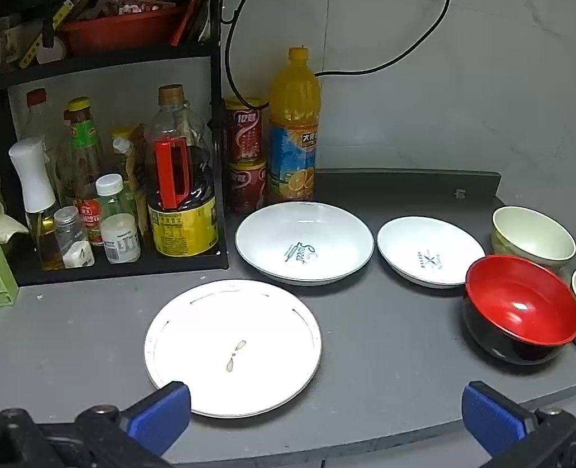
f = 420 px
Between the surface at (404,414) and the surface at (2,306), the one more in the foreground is the surface at (404,414).
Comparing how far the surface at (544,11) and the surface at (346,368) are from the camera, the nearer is the surface at (346,368).
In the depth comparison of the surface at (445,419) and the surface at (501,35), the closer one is the surface at (445,419).
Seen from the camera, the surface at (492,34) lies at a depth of 61 centimetres.
